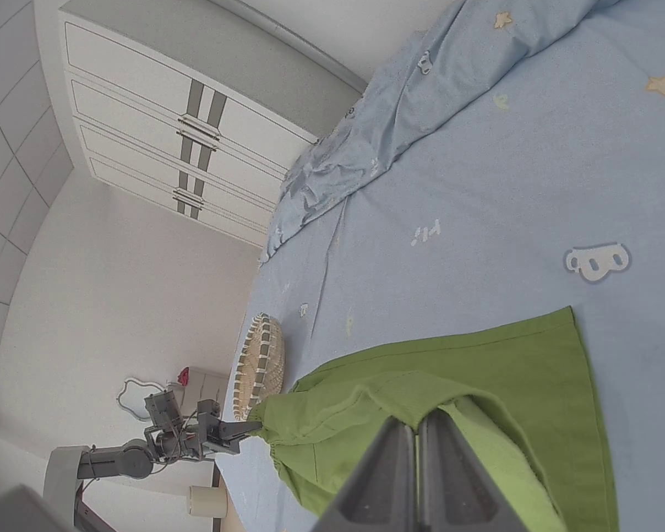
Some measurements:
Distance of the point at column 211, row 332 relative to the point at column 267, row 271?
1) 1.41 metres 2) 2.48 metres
2
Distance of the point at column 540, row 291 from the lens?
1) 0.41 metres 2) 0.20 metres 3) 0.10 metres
2
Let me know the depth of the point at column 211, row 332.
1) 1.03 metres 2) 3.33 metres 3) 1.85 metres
2
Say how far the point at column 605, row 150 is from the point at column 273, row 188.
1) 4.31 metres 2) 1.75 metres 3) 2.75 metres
2
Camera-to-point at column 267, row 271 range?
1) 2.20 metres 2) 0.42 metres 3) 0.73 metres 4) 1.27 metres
4
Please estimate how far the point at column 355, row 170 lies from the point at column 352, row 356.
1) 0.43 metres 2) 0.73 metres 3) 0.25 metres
1
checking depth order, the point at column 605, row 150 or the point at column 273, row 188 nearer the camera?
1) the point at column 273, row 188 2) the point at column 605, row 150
2
